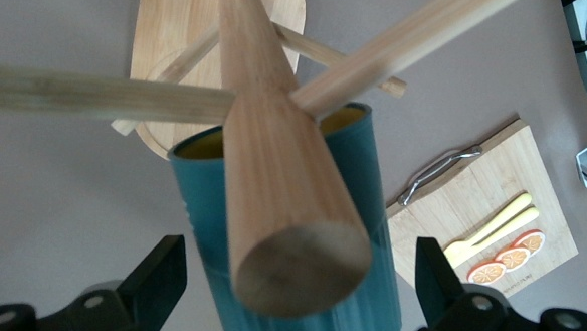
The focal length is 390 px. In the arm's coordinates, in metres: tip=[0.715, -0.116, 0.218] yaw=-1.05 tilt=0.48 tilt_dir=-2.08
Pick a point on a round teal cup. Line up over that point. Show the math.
Round teal cup: pixel (365, 321)
Spot straight below the gripper: (248, 71)
Offset right in the picture ~ 0.013 m
Offset up in the picture ~ 0.016 m, ignoring height (the point only appears below the landing spot because of the viewpoint)
Picture right, in the arm's axes = (cos(yaw), sin(yaw)) = (cos(-1.05), sin(-1.05)) = (0.498, -0.867)
Picture up, in the arm's axes = (-sin(yaw), cos(yaw)) = (0.867, 0.498)
Move = offset right * picture right + offset up * picture up = 0.013 * (0.498, -0.867) + 0.016 * (0.867, 0.498) = (0.020, -0.003) m
New position = tip + move = (0.715, -0.116) + (0.020, -0.003) = (0.735, -0.119) m
Length of the move = sqrt(0.020**2 + (-0.003)**2) = 0.02022 m
Lined up already (within 0.02 m)? 0.02022 >= 0.02, so no
